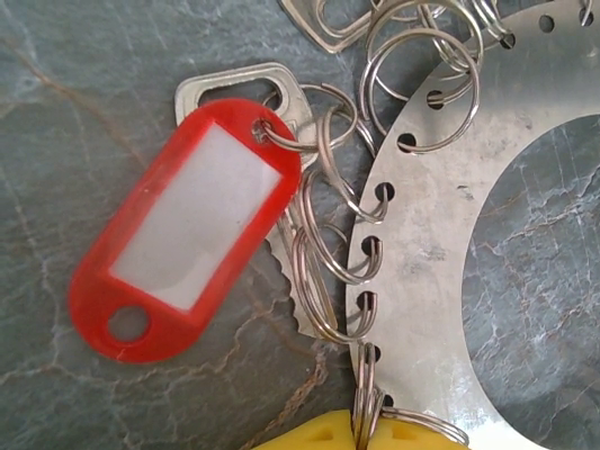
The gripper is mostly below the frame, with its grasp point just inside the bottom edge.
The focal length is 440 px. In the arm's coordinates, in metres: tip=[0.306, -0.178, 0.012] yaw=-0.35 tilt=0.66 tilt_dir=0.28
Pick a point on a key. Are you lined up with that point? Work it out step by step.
Key: pixel (242, 88)
Spot straight below the gripper: (351, 428)
Gap right in the picture ≈ -0.022 m
Gap up in the picture ≈ 0.069 m
Picture right, in the arm's axes = (cos(yaw), sin(yaw)) = (cos(-0.35), sin(-0.35)) = (0.939, -0.343)
Picture up, in the arm's axes = (-sin(yaw), cos(yaw)) = (0.343, 0.939)
Move = gap right × picture right + gap up × picture up = -0.022 × (0.939, -0.343) + 0.069 × (0.343, 0.939) = (0.003, 0.072) m
Target = tip + move = (0.306, -0.178) + (0.003, 0.072) = (0.309, -0.106) m
Distance to move = √(0.003² + 0.072²) = 0.072 m
Lined up (within 0.02 m)? 0.072 ≥ 0.02, so no
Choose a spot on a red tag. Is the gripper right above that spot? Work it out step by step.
Red tag: pixel (180, 231)
Spot straight below the gripper: (351, 428)
Gap right in the picture ≈ -0.034 m
Gap up in the picture ≈ 0.043 m
Picture right, in the arm's axes = (cos(yaw), sin(yaw)) = (cos(-0.35), sin(-0.35)) = (0.939, -0.343)
Picture up, in the arm's axes = (-sin(yaw), cos(yaw)) = (0.343, 0.939)
Move = gap right × picture right + gap up × picture up = -0.034 × (0.939, -0.343) + 0.043 × (0.343, 0.939) = (-0.017, 0.052) m
Target = tip + move = (0.306, -0.178) + (-0.017, 0.052) = (0.289, -0.126) m
Distance to move = √((-0.017)² + 0.052²) = 0.055 m
Lined up (within 0.02 m)? 0.055 ≥ 0.02, so no
